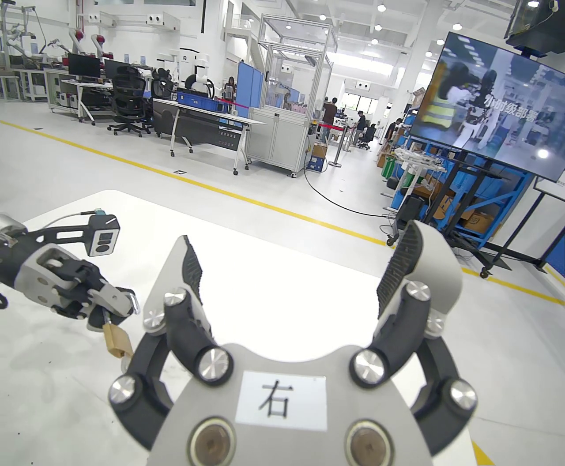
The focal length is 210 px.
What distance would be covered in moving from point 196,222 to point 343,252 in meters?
1.590

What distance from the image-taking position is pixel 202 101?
2.877m

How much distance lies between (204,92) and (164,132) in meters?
1.047

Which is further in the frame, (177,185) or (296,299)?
(177,185)

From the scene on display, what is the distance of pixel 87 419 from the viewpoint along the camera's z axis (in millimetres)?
218

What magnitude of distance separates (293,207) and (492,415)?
2.229 meters

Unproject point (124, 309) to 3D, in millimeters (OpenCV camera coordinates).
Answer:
(-215, 117, 264)

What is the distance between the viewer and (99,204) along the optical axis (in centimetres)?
57.6

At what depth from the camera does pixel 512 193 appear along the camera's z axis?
2.158 metres

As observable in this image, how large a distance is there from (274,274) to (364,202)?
3.033 meters

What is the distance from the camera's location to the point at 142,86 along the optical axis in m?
3.710

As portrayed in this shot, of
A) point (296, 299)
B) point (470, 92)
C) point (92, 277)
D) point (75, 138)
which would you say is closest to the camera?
point (92, 277)

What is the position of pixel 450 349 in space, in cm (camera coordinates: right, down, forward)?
(100.4, 78.6, 122.0)

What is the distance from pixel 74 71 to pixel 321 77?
439.7cm

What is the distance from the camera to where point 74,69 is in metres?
3.335

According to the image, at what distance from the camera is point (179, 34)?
521.0 centimetres

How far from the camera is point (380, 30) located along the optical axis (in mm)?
5555

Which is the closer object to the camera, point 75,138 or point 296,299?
point 296,299

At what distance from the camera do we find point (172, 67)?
3.962m

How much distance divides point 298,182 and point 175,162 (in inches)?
73.35

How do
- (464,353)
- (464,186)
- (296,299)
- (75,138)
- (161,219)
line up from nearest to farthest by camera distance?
(296,299) → (161,219) → (464,353) → (464,186) → (75,138)

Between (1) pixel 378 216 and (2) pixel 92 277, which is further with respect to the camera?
(1) pixel 378 216

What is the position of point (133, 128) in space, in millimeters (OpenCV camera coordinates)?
(-2888, -1755, 3821)
